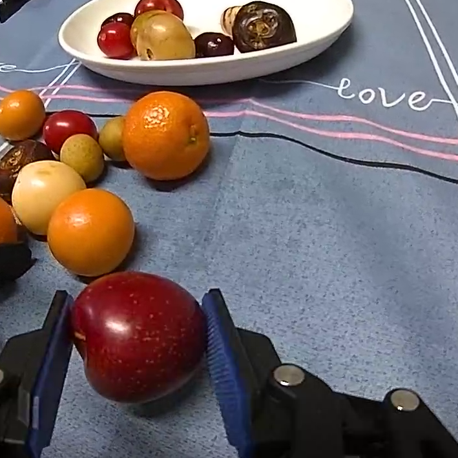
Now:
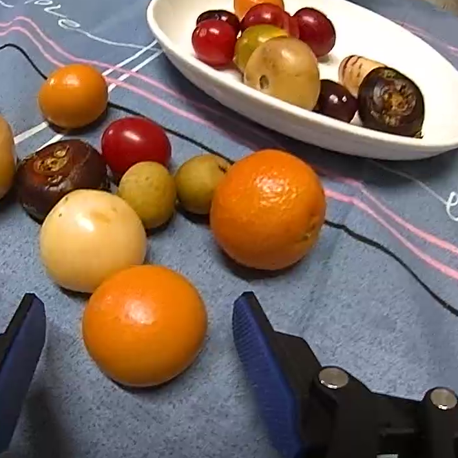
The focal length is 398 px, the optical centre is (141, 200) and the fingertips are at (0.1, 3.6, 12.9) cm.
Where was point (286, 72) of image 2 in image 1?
[158, 40]
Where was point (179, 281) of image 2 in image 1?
[102, 192]
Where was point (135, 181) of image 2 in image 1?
[68, 150]
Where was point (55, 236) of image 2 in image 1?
[17, 197]
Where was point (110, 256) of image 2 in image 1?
[55, 195]
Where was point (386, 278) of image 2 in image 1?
[280, 154]
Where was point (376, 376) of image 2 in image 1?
[285, 222]
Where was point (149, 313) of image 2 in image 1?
[87, 216]
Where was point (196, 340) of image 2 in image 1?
[126, 227]
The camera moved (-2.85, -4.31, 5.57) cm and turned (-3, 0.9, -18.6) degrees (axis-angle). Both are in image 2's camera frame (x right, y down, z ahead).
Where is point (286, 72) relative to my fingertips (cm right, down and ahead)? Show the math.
Match in image 1: (158, 40)
Lens distortion: too large to triangulate
Depth ≈ 17.7 cm
Right of the camera ≈ 7.1 cm
Down from the camera ≈ -6.2 cm
Offset = (right, down, depth) - fingertips = (7.1, -6.2, 17.7) - (0.1, 3.6, 12.9) = (7.0, -9.8, 4.8) cm
Would closing now pinch that exact spot? no
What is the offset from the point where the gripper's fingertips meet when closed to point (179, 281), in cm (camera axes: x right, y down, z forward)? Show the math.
Match in image 1: (102, 192)
Lens distortion: small
Corrected for the turn = (102, 192) rotated by (3, -0.9, 18.6) degrees = (104, 158)
Shift in y = 158 - 281 = -123 px
Pixels from centre = 158 - 200 = -42 px
Depth = (focal length × move down - pixels from centre × move ahead) / shift = (398 × (-4.31) - (-42) × 5.57) / (-123) = (-1715.38 - (-233.94)) / (-123) = -1481.44 / (-123) = 12.0 cm
Right of the camera = (x - centre x) × depth / focal length = (179 - 141) × 12.0 / 398 = 1.1 cm
Down from the camera = (y - centre y) × depth / focal length = (281 - 200) × 12.0 / 398 = 2.4 cm
Offset = (right, down, depth) - fingertips = (1.1, 2.4, 12.0) - (0.1, 3.6, 12.9) = (1.0, -1.2, -0.9) cm
Would closing now pinch that exact spot? maybe
